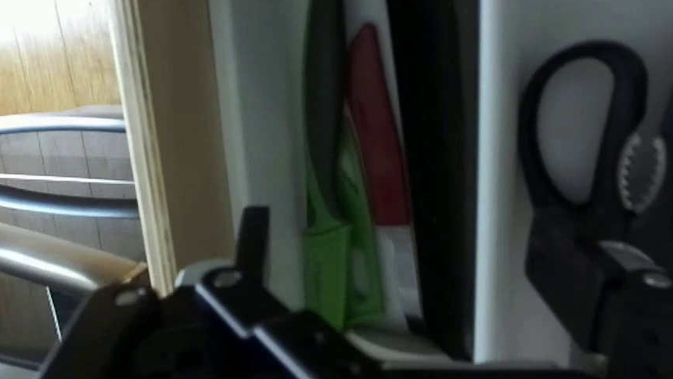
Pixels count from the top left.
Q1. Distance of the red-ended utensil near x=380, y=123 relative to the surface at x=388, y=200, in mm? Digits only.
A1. 34

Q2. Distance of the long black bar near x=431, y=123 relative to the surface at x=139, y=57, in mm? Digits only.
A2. 109

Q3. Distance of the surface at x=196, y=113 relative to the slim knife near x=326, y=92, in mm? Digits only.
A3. 59

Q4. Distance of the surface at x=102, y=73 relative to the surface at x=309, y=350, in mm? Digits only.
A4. 1321

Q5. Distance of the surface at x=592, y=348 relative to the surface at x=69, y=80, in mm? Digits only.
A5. 1391

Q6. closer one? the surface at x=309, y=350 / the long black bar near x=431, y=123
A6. surface at x=309, y=350

